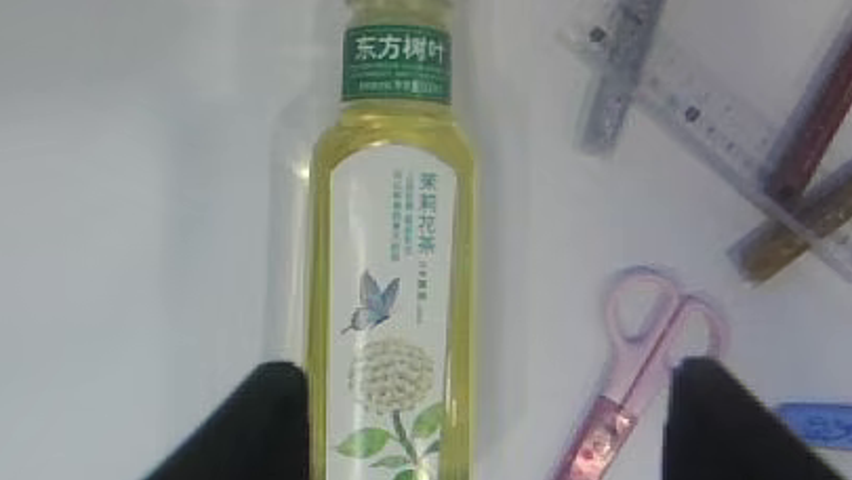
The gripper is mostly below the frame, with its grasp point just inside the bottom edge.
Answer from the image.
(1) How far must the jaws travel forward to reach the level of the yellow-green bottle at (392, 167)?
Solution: That'd be 23.1 centimeters.
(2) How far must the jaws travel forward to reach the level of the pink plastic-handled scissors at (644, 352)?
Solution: That'd be 26.4 centimeters.
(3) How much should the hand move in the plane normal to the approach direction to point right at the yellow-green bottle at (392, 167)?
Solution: Move 3.1 centimeters left and 5.4 centimeters down.
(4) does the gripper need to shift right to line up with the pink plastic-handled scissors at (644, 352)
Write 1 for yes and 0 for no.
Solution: 1
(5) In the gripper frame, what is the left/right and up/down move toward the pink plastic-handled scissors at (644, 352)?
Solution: Go 6.6 centimeters right and 14.7 centimeters down.
